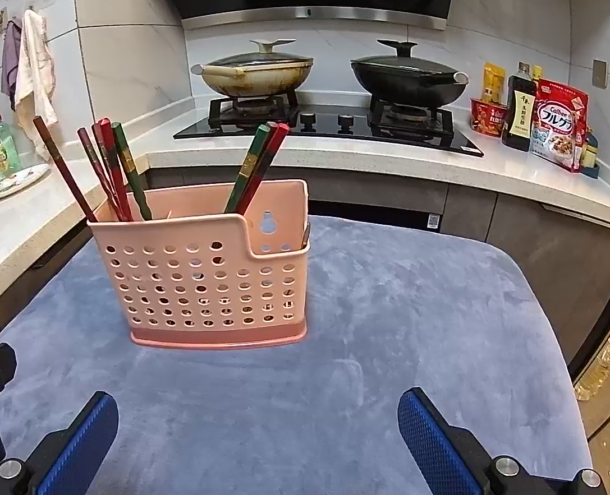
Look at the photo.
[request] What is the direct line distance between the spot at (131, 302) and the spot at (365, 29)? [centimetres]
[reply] About 115.0 cm, straight-line.
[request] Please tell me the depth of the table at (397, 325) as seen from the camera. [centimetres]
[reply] 36.1 cm.
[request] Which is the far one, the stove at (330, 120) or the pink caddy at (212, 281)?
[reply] It's the stove.
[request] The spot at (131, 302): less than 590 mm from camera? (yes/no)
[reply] yes
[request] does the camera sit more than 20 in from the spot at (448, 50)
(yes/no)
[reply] yes
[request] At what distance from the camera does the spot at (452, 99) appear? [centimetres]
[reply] The spot at (452, 99) sits about 80.1 cm away.
